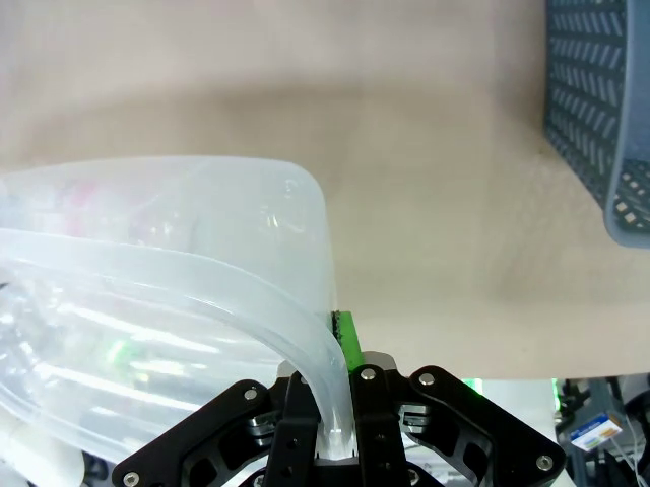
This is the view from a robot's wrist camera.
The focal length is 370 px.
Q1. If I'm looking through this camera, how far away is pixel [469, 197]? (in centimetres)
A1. About 27.7 centimetres from the camera.

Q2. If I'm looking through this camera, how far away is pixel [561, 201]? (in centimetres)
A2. 26.1 centimetres from the camera.

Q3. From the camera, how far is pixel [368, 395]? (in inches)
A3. That's 3.8 inches.

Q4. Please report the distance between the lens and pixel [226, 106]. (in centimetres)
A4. It's roughly 26.8 centimetres from the lens.

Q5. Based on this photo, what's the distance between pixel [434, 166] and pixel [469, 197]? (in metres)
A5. About 0.039 metres.

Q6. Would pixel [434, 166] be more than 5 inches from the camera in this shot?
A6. yes

